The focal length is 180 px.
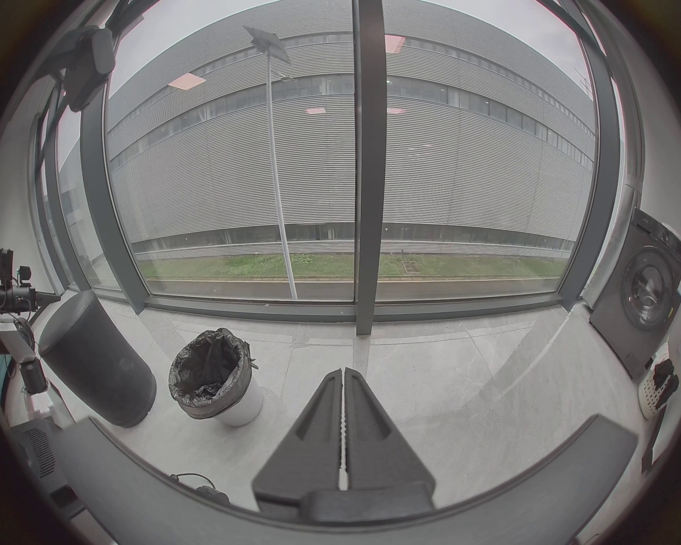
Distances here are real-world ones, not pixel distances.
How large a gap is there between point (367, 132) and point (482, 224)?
0.622 metres

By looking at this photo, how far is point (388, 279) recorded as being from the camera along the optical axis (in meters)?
0.824

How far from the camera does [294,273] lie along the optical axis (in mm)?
821

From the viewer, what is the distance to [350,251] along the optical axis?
758 mm

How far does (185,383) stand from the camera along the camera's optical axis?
380 mm

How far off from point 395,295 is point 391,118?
2.406ft

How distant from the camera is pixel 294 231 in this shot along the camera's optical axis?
719mm

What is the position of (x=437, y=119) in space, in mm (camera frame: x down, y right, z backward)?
(-529, 333, -474)

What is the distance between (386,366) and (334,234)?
550 millimetres

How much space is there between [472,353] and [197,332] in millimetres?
1291

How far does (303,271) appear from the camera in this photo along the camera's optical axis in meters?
0.813

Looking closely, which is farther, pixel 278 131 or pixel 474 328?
pixel 474 328

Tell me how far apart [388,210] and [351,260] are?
255 mm

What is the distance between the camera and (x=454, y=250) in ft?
2.413

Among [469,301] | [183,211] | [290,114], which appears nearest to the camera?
[290,114]

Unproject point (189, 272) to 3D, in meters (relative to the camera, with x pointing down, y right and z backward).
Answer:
(-0.005, -0.831, -0.839)

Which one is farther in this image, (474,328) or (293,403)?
(474,328)

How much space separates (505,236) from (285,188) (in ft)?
3.266

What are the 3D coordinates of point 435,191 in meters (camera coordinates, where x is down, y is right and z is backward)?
(-0.307, 0.356, -0.613)

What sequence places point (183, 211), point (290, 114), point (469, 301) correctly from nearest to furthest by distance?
point (290, 114) < point (183, 211) < point (469, 301)

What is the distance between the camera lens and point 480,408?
0.441 metres

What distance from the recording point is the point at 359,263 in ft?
1.947
